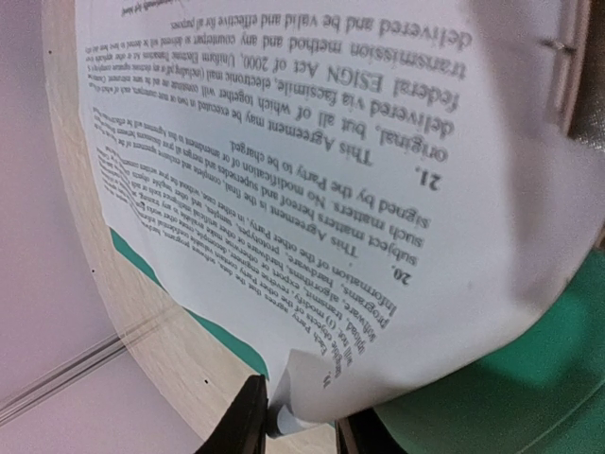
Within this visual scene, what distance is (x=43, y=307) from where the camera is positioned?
39.4cm

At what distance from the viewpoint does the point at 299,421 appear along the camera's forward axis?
86 mm

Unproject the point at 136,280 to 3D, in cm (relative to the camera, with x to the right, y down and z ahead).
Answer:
(-11.9, 4.1, 21.2)

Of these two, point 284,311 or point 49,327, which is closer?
point 284,311

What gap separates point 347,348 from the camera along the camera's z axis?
0.080 meters

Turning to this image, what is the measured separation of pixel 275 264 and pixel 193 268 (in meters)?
0.053

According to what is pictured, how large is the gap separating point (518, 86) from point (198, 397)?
12.07 inches

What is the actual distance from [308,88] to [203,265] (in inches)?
3.32

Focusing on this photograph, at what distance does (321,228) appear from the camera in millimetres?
74

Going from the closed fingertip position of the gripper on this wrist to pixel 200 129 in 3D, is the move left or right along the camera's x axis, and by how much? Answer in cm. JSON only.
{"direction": "left", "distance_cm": 3.0}

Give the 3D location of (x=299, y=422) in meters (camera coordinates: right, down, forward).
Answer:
(0.000, 0.061, 0.086)

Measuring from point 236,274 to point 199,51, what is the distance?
0.072 meters

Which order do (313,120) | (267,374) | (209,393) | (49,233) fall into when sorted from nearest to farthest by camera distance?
(313,120) < (267,374) < (209,393) < (49,233)

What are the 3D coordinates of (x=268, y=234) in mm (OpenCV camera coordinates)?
(-8, 3, 88)

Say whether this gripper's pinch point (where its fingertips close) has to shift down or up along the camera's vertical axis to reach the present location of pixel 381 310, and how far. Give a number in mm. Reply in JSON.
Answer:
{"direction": "up", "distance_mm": 33}

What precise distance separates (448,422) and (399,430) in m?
0.020

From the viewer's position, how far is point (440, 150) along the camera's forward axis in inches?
1.90

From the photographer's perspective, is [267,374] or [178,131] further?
[267,374]

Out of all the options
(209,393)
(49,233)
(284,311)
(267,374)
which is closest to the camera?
(284,311)

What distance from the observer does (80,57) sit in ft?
0.462

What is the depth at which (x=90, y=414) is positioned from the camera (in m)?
0.436

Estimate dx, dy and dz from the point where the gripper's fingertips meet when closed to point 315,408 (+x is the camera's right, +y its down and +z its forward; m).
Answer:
(0.004, 0.001, -0.009)

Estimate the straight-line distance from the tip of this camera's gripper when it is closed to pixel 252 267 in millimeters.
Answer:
42

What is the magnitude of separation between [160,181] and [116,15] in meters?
0.075

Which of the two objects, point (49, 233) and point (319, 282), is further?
point (49, 233)

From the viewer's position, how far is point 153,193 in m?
0.128

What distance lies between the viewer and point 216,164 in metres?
0.091
